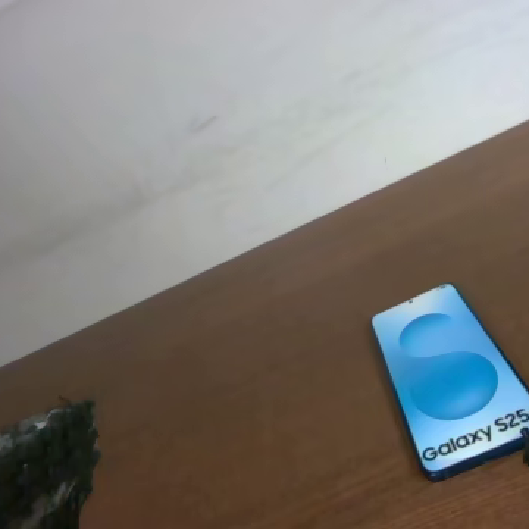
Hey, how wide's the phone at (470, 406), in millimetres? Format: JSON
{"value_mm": 74}

